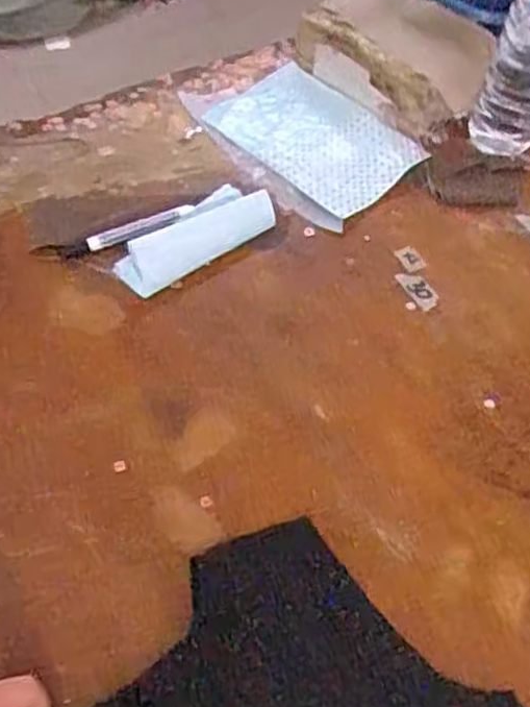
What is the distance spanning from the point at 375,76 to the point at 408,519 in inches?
19.54

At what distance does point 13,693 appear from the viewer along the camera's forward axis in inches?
20.21

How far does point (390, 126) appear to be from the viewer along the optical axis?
2.840 feet

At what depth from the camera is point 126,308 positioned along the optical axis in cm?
73.8

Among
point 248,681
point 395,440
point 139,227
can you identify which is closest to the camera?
point 248,681

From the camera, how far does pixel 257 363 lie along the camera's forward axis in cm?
71.0

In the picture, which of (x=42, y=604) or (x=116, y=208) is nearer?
(x=42, y=604)

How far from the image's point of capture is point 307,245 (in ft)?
2.58

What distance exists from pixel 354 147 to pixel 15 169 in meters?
0.39

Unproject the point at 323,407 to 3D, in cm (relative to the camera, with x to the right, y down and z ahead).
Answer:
(5.3, 4.8, 69.0)

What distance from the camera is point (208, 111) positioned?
0.88 meters

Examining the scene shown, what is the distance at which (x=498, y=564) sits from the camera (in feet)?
2.02

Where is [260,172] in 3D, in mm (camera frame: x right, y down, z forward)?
(-5, -198, 814)

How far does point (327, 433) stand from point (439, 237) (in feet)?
0.87

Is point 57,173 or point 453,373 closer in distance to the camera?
point 453,373

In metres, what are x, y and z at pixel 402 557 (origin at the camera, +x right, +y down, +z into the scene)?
(0.110, 0.162, 0.616)

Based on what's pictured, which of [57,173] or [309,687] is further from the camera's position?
[57,173]

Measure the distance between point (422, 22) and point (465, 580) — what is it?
2.057ft

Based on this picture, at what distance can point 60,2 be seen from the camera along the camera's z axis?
215.8 centimetres

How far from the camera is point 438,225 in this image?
31.76 inches

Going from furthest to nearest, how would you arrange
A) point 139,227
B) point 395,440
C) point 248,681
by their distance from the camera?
point 139,227 → point 395,440 → point 248,681

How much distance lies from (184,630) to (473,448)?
0.29 metres

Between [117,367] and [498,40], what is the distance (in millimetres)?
539
